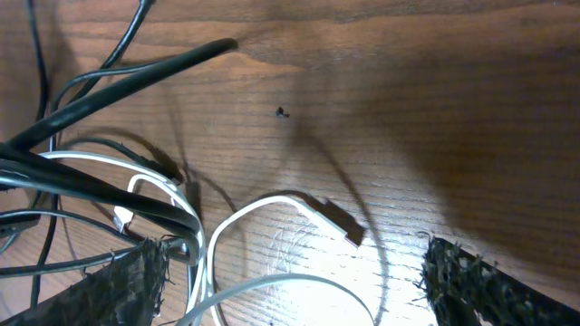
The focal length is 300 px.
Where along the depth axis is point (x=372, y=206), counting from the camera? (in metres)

0.125

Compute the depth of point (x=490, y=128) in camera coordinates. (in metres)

0.104

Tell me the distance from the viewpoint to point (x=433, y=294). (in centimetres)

8.0

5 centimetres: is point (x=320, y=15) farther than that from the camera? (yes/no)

yes

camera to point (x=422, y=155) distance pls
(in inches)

4.5

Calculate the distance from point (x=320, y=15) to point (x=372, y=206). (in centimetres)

8.7

